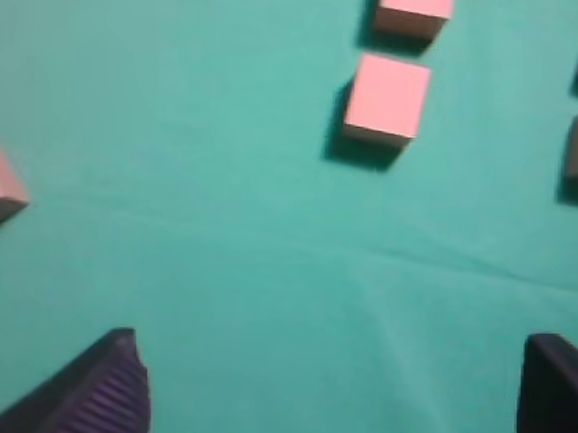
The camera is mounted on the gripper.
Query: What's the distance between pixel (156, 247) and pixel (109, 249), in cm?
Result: 1.9cm
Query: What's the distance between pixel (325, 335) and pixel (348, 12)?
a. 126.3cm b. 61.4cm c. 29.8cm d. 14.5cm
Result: d
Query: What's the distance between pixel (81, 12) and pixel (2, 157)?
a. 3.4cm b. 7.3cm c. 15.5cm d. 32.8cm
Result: b
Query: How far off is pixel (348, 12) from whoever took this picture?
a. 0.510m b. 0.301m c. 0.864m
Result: b
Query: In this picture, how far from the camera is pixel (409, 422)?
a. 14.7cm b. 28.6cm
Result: b
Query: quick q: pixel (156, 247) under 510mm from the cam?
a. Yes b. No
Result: a
